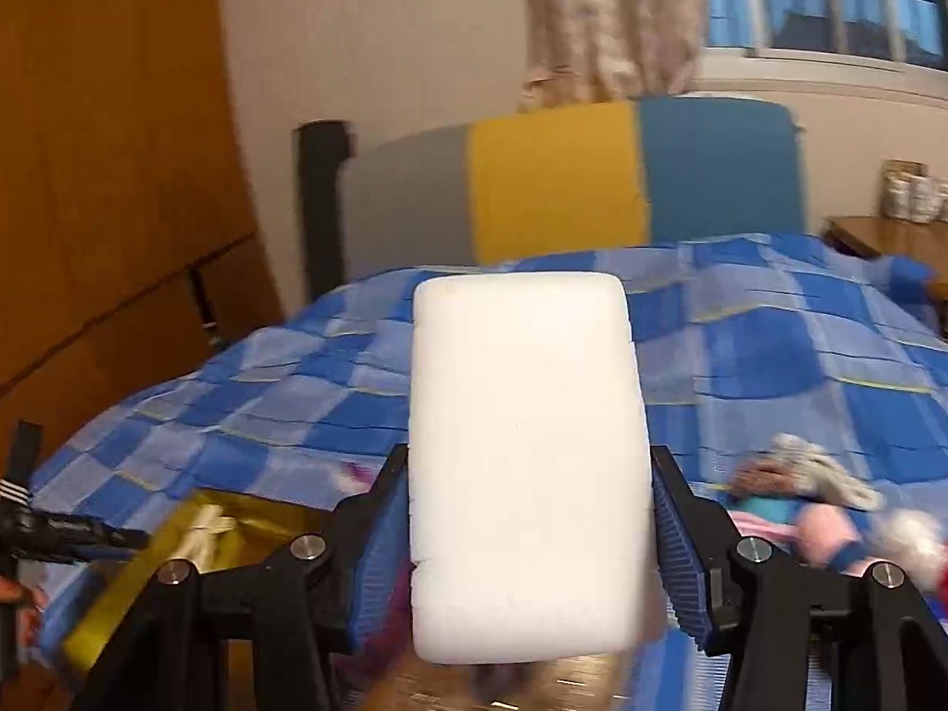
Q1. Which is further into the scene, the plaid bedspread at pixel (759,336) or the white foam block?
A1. The plaid bedspread.

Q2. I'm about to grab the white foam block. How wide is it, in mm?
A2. 54 millimetres.

